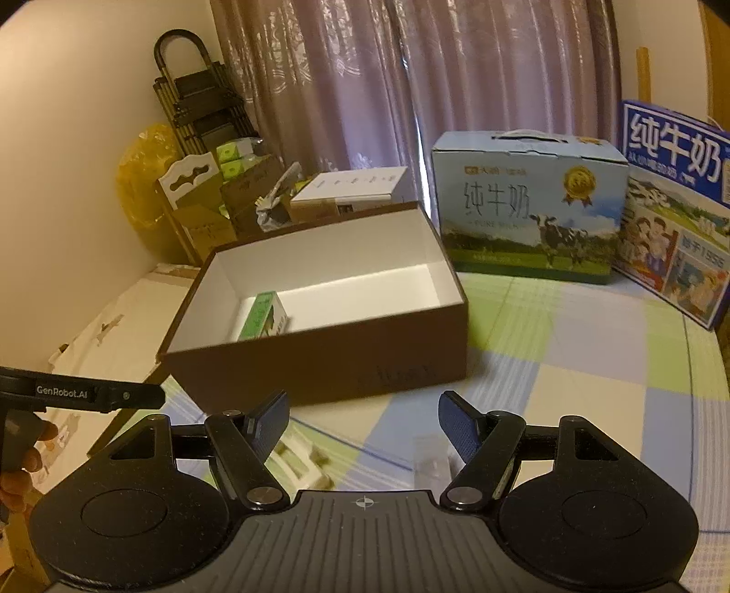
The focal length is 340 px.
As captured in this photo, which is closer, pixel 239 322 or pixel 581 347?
pixel 581 347

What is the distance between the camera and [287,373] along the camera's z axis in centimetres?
35.3

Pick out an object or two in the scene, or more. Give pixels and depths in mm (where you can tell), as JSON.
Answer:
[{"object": "long green carton", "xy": [263, 315], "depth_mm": 450}, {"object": "small clear wrapper", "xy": [431, 461]}, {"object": "brown box", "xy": [320, 361], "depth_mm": 342}, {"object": "white tray-like insert", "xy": [301, 461], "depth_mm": 336}]

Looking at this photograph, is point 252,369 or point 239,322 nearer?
point 252,369

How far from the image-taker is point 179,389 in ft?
1.49

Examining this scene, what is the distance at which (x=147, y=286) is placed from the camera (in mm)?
1379

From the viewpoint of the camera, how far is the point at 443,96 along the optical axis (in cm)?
116.2

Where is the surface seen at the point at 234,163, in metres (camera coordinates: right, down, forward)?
(-0.560, -0.657, 1.288)

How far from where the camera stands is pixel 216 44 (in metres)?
1.36

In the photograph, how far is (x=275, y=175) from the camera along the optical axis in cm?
129.3

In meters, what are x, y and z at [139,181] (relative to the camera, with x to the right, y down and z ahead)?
(-0.975, -0.582, 1.158)

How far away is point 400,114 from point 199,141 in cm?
102.3

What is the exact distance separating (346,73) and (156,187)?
966 mm

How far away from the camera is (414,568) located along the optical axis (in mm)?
40

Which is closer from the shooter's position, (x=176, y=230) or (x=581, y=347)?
(x=581, y=347)

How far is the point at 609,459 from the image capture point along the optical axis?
63mm

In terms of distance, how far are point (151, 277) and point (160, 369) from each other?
0.95m

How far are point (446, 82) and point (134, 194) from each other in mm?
1409
